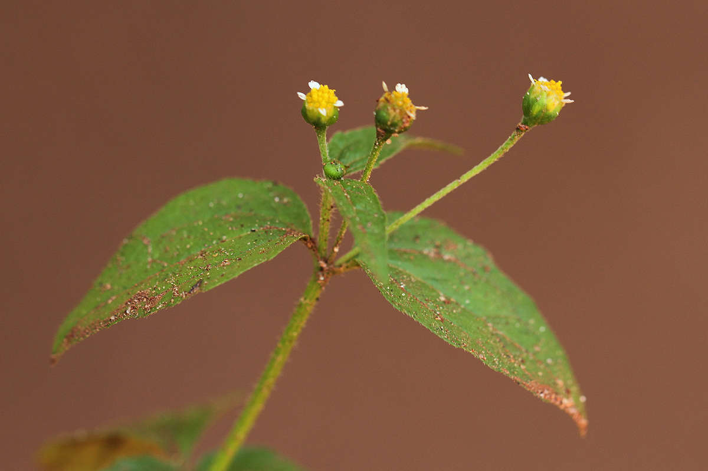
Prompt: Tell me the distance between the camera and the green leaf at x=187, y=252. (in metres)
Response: Around 0.120 metres

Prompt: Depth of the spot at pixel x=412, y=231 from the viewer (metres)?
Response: Around 0.136 metres

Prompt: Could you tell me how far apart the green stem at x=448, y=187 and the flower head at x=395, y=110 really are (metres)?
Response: Around 0.011 metres

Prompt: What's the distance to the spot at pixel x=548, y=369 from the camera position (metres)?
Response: Around 0.126 metres

